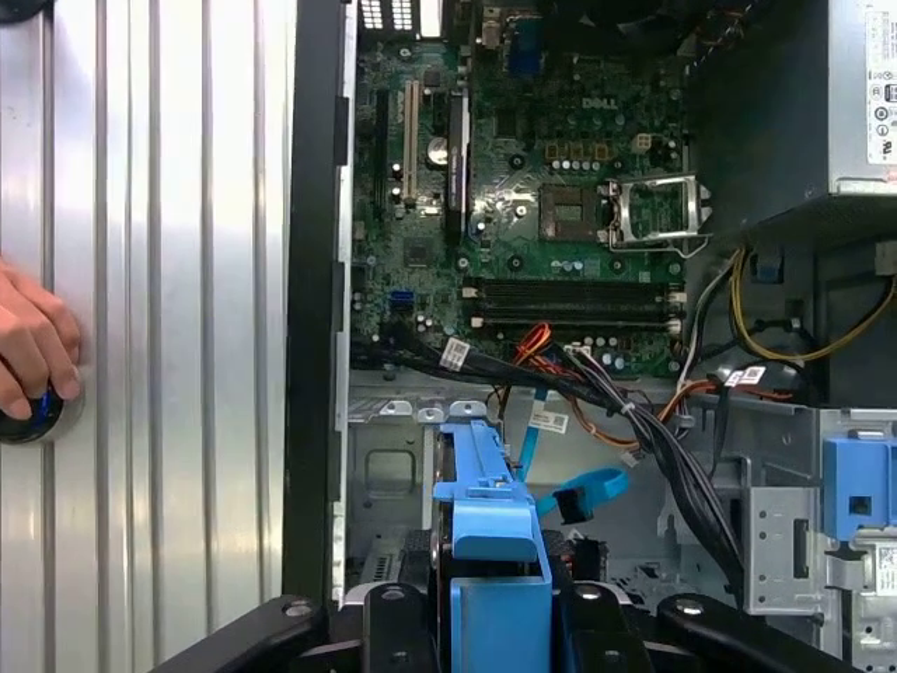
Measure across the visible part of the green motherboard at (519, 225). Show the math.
Real size ≈ 20.9 cm
Edges: (516, 337), (524, 51)
Size in pixels = √((524 − 516)² + (337 − 51)²) = 286 px
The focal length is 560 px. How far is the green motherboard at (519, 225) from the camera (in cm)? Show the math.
Distance = focal length × real size / size in pixels = 560 × 20.9 / 286 = 40.9 cm
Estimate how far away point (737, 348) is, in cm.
41.8
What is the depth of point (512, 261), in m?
0.41
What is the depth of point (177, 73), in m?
0.42
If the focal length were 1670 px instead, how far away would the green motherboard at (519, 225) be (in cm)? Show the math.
Distance = focal length × real size / size in pixels = 1670 × 20.9 / 286 = 122.0 cm
